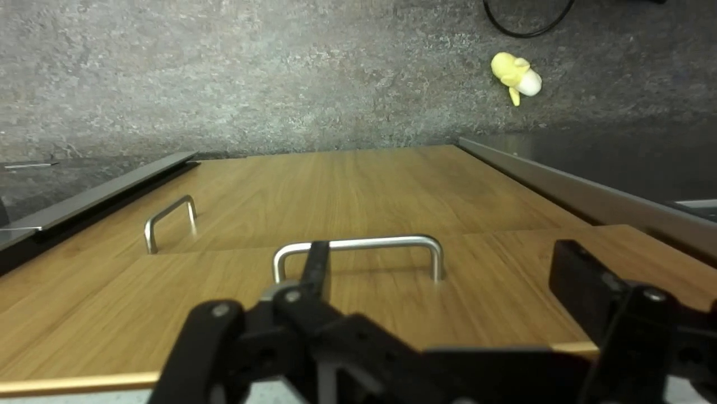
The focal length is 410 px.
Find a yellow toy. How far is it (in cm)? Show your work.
Pixel: (513, 72)
Endpoints: (501, 52), (530, 96)
Span in the image = sqrt((530 - 501)^2 + (96 - 52)^2) = 53 px
True span: about 11.4 cm
Depth = focal length * true span / span in the image = 410 * 11.4 / 53 = 88.2 cm
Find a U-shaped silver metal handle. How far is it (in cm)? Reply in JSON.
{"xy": [414, 240], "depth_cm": 25.0}
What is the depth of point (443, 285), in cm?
25.6
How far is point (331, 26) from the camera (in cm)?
89.7
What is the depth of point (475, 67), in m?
0.93
